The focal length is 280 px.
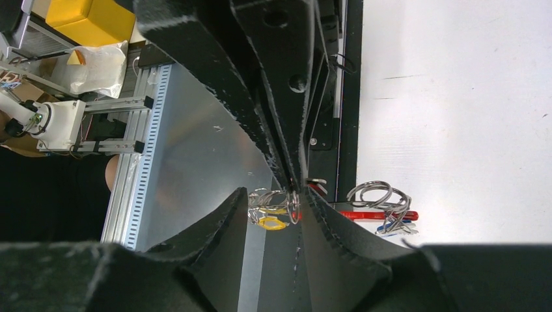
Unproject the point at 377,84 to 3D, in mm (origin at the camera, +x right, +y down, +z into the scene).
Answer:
(191, -140, 531)

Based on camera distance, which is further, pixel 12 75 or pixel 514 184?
pixel 12 75

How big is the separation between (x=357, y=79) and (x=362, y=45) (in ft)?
0.251

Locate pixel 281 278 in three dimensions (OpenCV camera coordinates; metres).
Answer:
(0.009, 0.219, 0.510)

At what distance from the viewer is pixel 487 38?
0.476 m

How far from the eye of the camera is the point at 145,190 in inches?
27.36

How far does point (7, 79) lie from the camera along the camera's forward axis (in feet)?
6.400

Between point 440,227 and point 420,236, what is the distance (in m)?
0.034

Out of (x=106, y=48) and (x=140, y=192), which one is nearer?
(x=140, y=192)

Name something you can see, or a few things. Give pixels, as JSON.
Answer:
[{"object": "yellowish tag", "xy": [270, 224]}, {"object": "held ring", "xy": [294, 203]}]

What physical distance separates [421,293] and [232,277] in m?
0.073

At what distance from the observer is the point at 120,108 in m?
0.793

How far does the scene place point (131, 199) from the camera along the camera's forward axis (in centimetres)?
70.7

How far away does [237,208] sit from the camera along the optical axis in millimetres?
114

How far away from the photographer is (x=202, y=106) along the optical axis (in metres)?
0.686

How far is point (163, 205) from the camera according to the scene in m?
0.661

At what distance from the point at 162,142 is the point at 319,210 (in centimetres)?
67.8

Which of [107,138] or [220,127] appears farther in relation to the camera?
[107,138]
